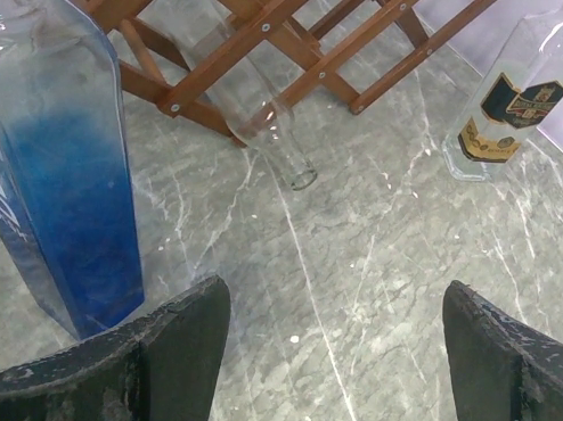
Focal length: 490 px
Would the wine bottle located at (539, 65) need a longer hook than the blue bottle located at (9, 59) to pull it in to the camera? Yes
A gripper sweeps horizontally across the image from the left edge to the right edge. Which does it pass first, the wine bottle located at (539, 65) or the blue bottle located at (9, 59)? The blue bottle
If this image were projected onto a thin screen and watched from in front of the screen, would the blue bottle located at (9, 59) appear to the left or right of the wine bottle located at (539, 65)? Left
